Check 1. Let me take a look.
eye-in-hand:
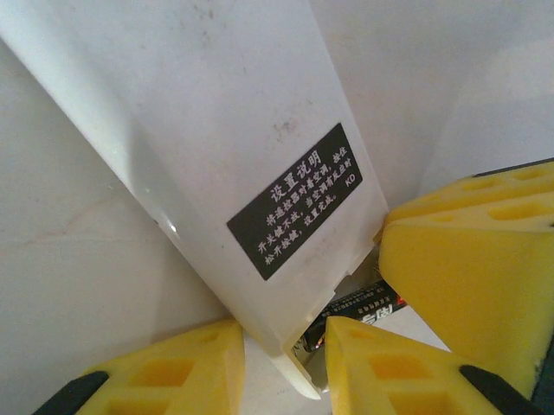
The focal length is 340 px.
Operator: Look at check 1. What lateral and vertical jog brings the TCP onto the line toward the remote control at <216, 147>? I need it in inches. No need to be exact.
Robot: 1 inch left, then 2 inches up
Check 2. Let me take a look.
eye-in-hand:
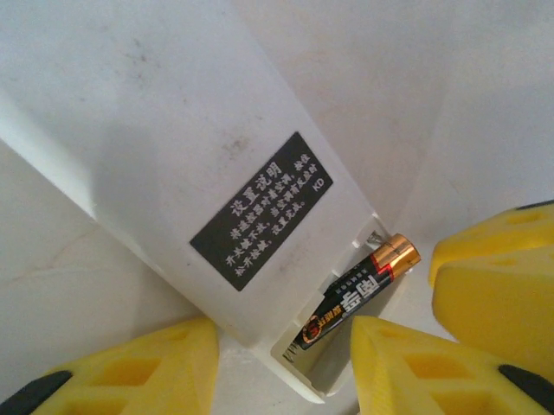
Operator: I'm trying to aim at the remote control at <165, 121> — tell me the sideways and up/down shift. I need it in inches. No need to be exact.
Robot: 1 inch left, then 2 inches up
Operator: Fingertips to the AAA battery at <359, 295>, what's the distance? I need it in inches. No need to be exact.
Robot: 1 inch
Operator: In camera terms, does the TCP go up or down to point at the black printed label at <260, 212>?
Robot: up
